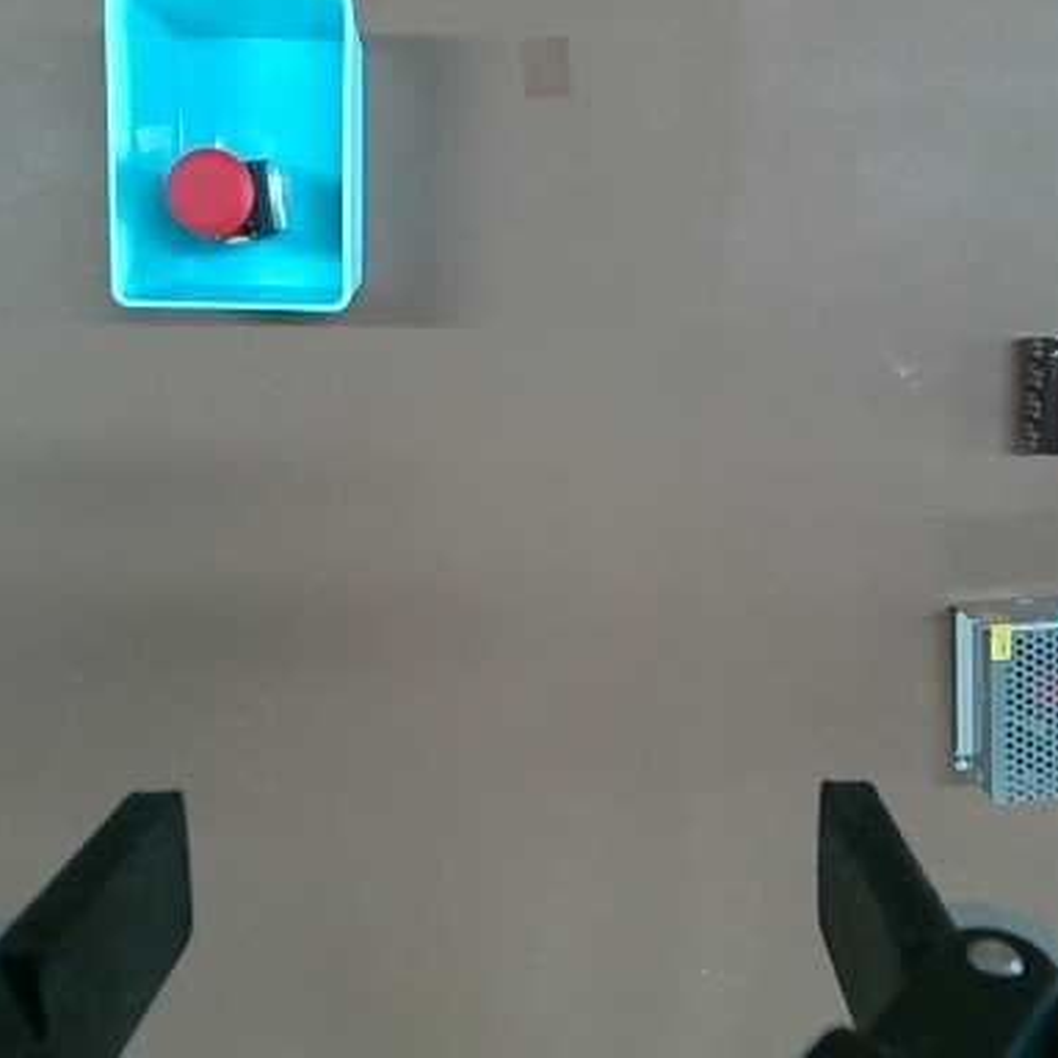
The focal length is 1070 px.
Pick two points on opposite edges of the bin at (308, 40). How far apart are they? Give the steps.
Physical size ≈ 11.4 cm
Edge pixels: (106, 146), (363, 146)
Size in the image = 363 − 106 = 257 px
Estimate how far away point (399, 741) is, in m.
0.586
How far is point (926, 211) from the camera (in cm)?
56.0
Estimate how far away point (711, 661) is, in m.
0.586
